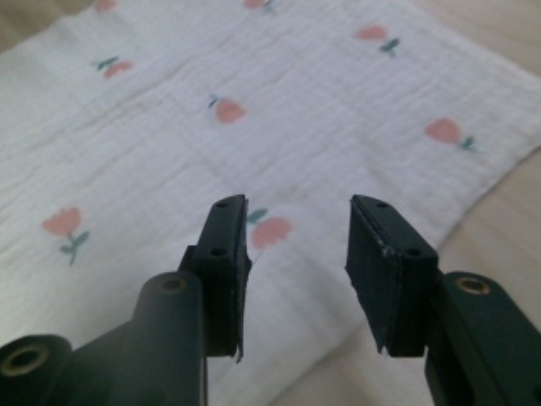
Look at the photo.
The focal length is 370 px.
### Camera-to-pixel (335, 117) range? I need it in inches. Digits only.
7.5

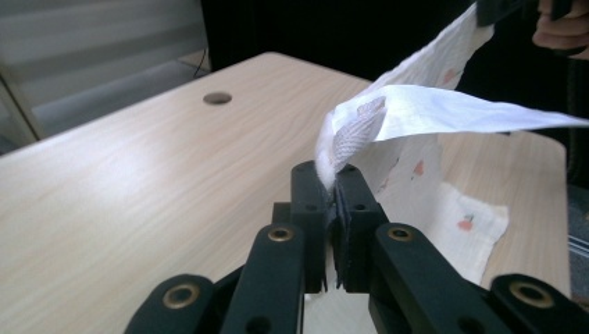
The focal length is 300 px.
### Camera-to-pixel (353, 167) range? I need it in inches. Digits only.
4.2

